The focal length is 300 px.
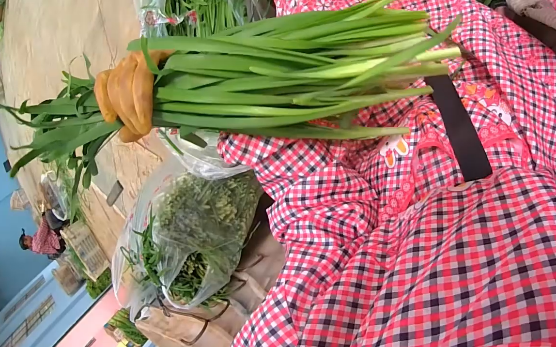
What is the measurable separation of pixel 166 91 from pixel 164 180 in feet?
2.27

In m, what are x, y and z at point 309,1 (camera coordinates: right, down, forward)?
(0.031, -0.224, 0.341)

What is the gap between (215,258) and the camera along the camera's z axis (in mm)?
801

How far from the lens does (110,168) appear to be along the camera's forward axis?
1902 millimetres

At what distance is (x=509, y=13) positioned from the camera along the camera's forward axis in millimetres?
402

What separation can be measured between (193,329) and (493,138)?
0.84m

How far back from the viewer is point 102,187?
2.19 meters

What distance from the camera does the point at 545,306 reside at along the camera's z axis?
0.08 metres

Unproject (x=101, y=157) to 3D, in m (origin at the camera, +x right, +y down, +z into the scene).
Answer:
(-1.340, -0.076, 1.938)

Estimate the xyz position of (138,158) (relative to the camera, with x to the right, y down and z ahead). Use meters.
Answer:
(-0.818, -0.063, 1.595)

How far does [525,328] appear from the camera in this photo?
3.17 inches

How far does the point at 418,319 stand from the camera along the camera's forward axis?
0.447 ft

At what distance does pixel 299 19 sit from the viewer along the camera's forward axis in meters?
0.22

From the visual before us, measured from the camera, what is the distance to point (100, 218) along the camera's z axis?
2561 mm

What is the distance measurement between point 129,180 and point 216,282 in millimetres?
1341
